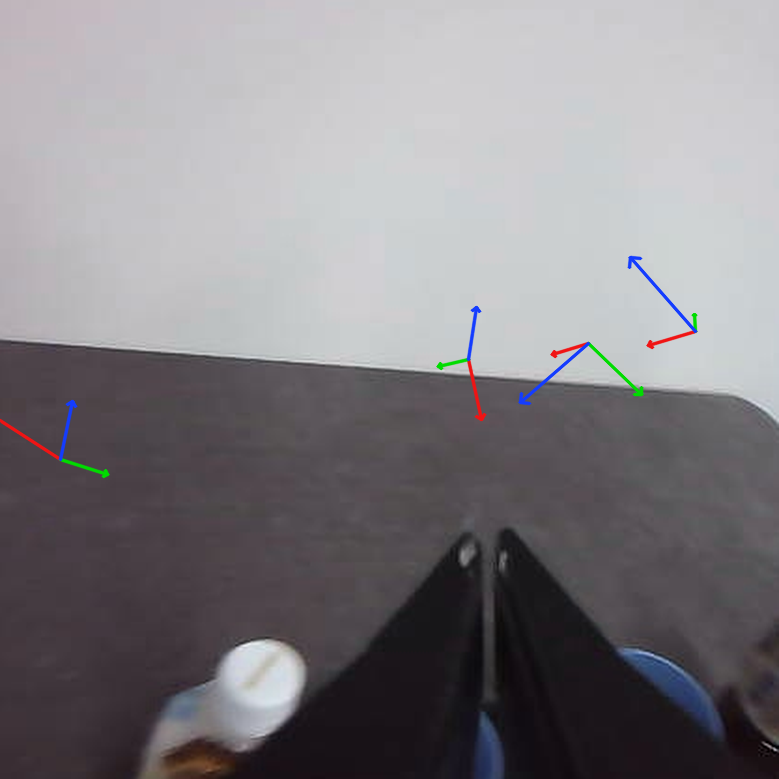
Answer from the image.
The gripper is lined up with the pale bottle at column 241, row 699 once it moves 0.091 m to the left and 0.156 m down.
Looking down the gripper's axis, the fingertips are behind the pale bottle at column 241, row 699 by 0.142 m.
